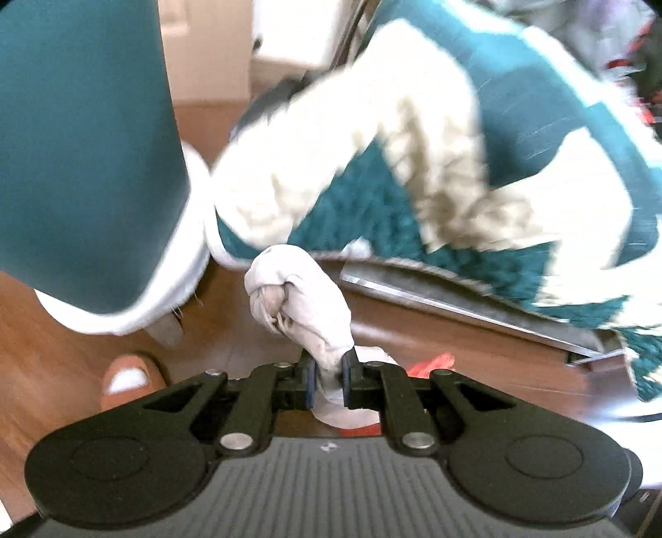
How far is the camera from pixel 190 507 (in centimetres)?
3.7

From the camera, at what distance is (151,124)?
0.183 metres

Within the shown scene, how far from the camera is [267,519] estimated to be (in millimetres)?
36

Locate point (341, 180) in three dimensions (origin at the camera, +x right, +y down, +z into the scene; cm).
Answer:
(0.8, -5.8, 18.6)

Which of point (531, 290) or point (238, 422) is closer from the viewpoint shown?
point (238, 422)

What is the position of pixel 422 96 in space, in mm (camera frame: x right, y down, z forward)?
(47, -90, 132)

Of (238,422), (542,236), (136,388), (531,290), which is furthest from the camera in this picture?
(136,388)

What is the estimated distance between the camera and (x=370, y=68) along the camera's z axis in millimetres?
130

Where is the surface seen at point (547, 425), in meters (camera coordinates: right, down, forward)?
(0.051, 0.035, 0.053)

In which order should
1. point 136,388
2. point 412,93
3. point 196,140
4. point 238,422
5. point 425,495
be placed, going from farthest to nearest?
1. point 196,140
2. point 136,388
3. point 412,93
4. point 238,422
5. point 425,495

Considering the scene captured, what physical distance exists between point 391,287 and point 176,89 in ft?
2.074

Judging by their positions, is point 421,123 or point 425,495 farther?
point 421,123

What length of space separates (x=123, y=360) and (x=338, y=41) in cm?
72.5

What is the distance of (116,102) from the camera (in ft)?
0.430

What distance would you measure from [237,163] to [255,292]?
3.41 inches

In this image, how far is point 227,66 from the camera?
1.695 feet

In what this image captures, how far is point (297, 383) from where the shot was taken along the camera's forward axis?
3.85 inches

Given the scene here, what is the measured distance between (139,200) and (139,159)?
35mm

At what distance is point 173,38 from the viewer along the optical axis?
16.65 inches

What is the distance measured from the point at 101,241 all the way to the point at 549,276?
0.353m

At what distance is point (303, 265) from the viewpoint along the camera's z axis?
140 millimetres

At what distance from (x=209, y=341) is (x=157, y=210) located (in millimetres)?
250

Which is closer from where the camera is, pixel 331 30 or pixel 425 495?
pixel 425 495
